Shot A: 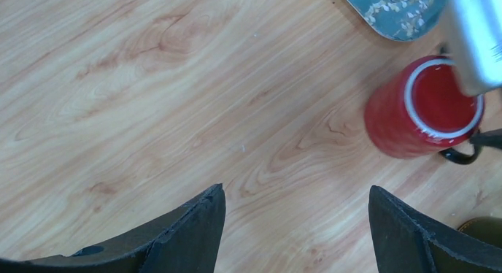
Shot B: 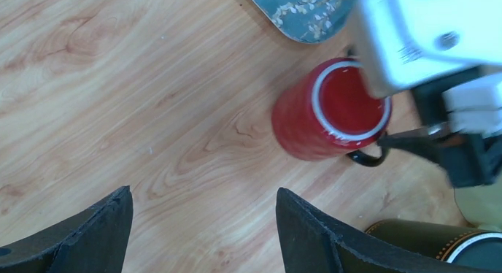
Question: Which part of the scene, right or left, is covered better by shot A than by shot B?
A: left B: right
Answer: A

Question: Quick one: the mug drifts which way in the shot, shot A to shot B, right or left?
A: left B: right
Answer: A

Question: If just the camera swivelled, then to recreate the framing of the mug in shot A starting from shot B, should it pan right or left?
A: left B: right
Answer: A

